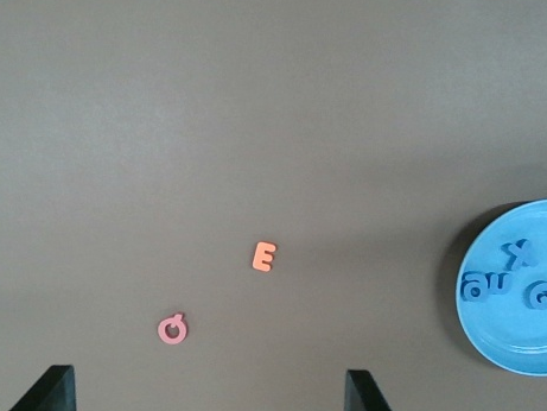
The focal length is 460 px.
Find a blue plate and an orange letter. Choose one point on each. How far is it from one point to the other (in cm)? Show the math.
Blue plate: pixel (535, 295), depth ≈ 50.7 cm
Orange letter: pixel (261, 263), depth ≈ 52.0 cm
Gap across the image ≈ 30.7 cm
Depth gap = 52.0 − 50.7 = 1.3 cm
Distance = √(gap across the image² + depth gap²) = √(30.7² + 1.3²) = 30.7 cm
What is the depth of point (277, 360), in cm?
54.5
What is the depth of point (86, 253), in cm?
53.5
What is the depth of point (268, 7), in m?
0.486
